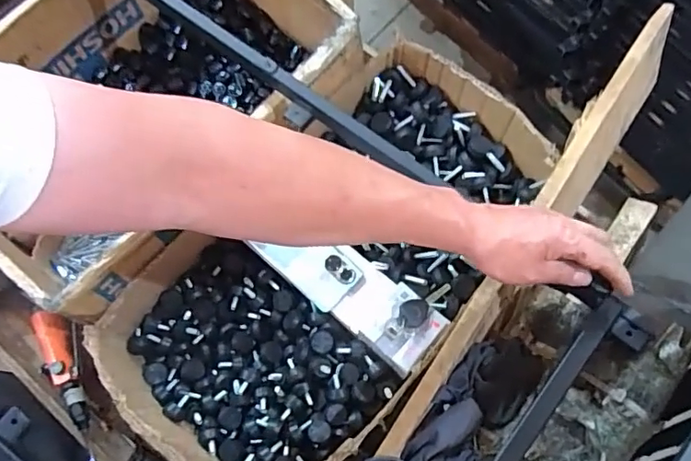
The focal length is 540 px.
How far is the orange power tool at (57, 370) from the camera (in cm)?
75.3
